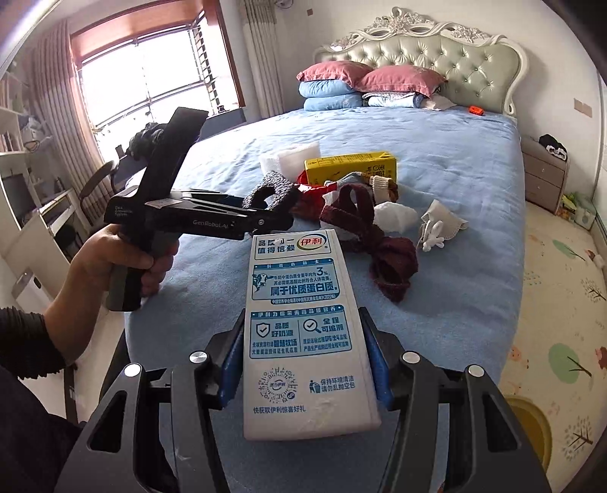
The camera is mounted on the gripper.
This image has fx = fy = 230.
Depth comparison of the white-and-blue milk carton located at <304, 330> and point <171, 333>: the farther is point <171, 333>.
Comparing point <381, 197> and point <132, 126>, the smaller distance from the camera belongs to point <381, 197>.
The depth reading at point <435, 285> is 166 mm.
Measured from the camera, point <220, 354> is 80 mm away.
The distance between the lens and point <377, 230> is 187 mm.
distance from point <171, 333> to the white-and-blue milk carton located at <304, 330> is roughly 142 mm
